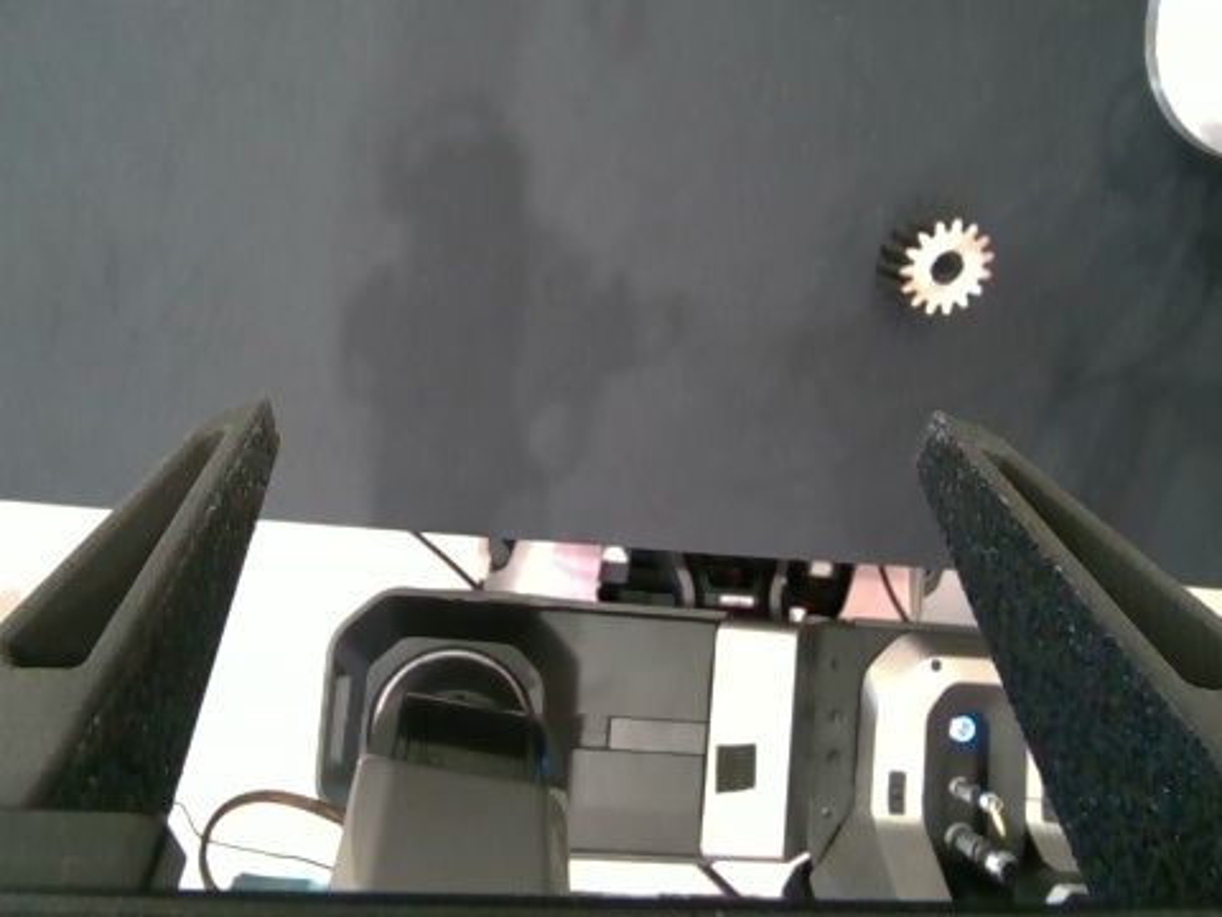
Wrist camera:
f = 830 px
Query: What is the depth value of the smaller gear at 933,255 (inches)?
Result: Approximately 14.3 in.
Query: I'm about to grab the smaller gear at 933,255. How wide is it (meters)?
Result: Just about 0.044 m.
